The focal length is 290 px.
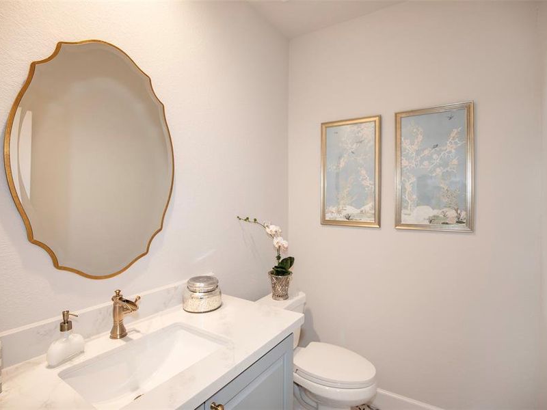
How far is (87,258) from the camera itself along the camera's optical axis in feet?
3.50

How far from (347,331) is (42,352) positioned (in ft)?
5.91

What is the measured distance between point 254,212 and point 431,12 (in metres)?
1.70

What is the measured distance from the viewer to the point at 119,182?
1.18 meters

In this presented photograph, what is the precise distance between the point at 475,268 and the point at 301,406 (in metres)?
1.40

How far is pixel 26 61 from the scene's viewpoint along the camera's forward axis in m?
0.92

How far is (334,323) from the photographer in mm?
2159

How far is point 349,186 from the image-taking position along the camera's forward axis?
2.10 meters

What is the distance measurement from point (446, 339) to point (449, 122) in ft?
4.40

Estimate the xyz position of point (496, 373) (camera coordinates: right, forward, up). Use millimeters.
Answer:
(1281, 1650, -970)

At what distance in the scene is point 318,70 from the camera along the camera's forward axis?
7.28 ft

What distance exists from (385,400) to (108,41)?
2561mm

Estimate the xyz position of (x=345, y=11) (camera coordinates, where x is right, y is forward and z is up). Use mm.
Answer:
(500, 1988, 1338)

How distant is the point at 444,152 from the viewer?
178 cm

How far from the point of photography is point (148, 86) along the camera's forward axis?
4.14 ft

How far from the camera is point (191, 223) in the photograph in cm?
149

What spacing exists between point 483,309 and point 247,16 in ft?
7.63

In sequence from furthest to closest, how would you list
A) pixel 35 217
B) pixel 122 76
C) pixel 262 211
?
pixel 262 211 > pixel 122 76 > pixel 35 217

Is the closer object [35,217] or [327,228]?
[35,217]

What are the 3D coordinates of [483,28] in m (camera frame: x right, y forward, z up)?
(1.22, 1.67, 1.03)

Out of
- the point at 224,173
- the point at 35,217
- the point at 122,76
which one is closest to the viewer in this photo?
the point at 35,217

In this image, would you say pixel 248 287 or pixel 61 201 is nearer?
pixel 61 201

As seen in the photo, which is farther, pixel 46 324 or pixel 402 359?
pixel 402 359
